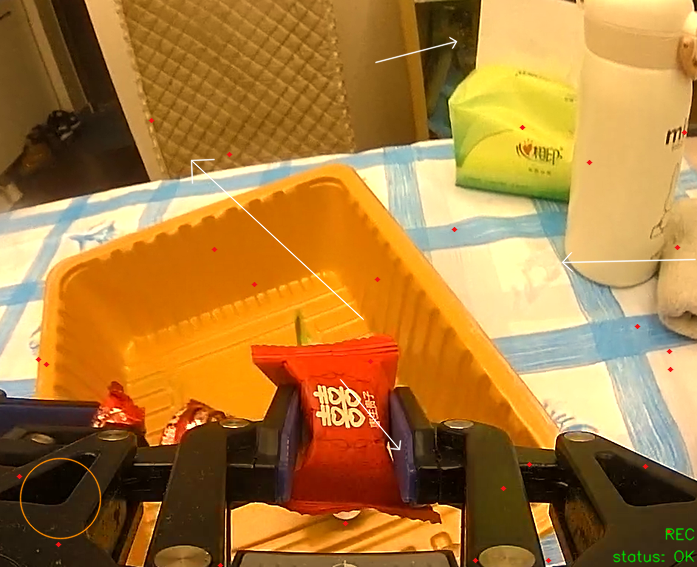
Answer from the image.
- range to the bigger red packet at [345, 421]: 12.6 cm
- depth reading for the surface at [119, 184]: 230.0 cm
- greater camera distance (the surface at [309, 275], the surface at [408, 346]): The surface at [309, 275]
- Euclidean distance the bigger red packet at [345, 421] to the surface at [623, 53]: 23.5 cm
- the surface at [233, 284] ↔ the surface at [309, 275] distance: 5.5 cm
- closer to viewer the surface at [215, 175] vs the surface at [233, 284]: The surface at [233, 284]
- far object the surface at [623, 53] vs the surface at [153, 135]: The surface at [153, 135]
